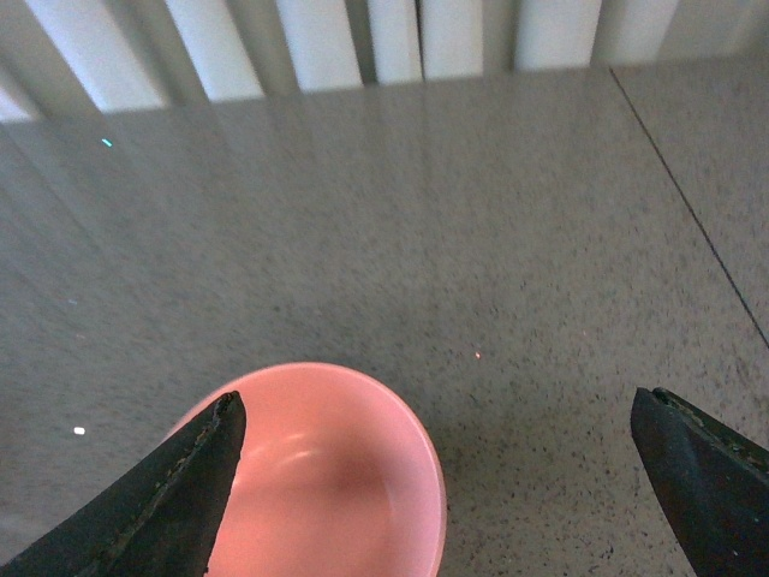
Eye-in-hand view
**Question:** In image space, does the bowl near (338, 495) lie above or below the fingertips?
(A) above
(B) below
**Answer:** B

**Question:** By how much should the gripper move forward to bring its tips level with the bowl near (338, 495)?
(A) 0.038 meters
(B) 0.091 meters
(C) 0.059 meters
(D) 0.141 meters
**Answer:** B

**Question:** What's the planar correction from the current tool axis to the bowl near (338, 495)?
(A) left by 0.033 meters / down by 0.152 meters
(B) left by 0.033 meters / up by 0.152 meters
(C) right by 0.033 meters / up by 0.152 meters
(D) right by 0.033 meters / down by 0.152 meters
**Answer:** A

